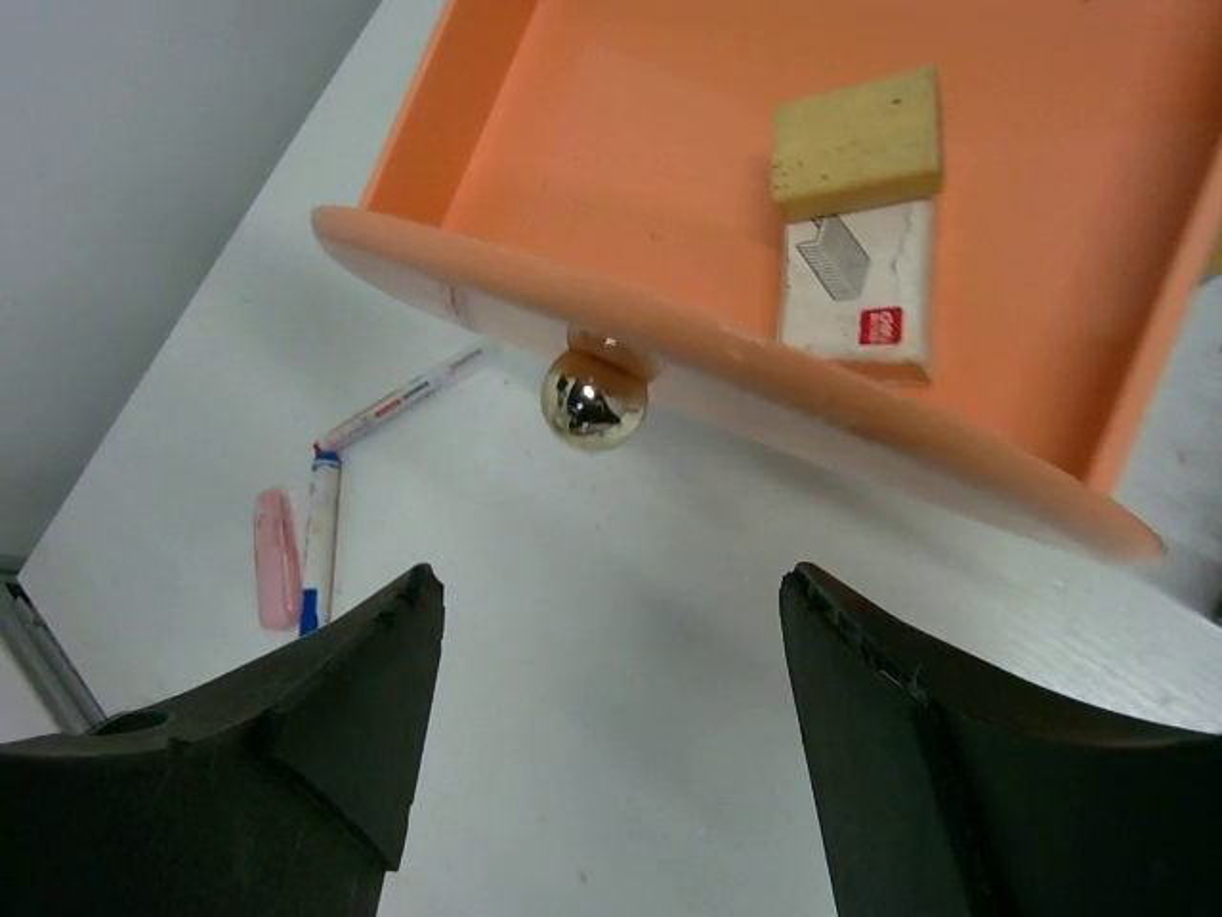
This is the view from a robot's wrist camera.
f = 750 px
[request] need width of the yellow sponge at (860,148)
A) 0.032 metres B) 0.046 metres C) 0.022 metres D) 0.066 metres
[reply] A
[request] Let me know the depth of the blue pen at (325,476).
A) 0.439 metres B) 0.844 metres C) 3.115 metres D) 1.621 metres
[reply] A
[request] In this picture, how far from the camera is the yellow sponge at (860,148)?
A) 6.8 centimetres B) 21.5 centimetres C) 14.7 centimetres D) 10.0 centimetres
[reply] C
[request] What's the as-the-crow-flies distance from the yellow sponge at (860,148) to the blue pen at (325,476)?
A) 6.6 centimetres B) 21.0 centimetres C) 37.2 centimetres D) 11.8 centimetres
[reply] C
